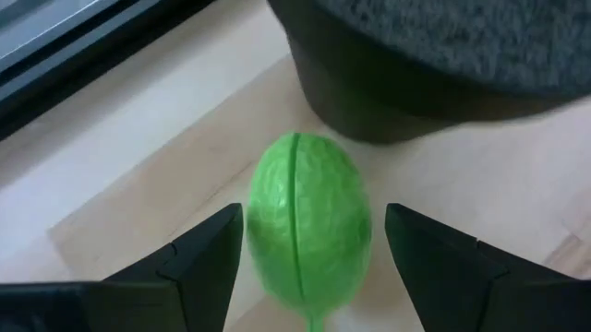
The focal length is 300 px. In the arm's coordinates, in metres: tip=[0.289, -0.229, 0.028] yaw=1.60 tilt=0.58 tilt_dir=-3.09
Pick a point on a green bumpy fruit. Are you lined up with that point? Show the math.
Green bumpy fruit: pixel (308, 227)
Where the gripper would land: (323, 215)
Gap right in the image ≈ -0.006 m
Gap up in the image ≈ -0.004 m
Image right, in the arm's axes = (cos(yaw), sin(yaw)) = (cos(1.60), sin(1.60)) = (-0.029, 1.000)
Image up, in the arm's axes = (-sin(yaw), cos(yaw)) = (-1.000, -0.029)
Move = gap right × image right + gap up × image up = -0.006 × (-0.029, 1.000) + (-0.004) × (-1.000, -0.029) = (0.004, -0.006) m
Target = tip + move = (0.289, -0.229) + (0.004, -0.006) = (0.293, -0.235) m
Distance to move = √(0.004² + (-0.006)²) = 0.007 m
Lined up (within 0.02 m)? 0.007 < 0.02, so yes
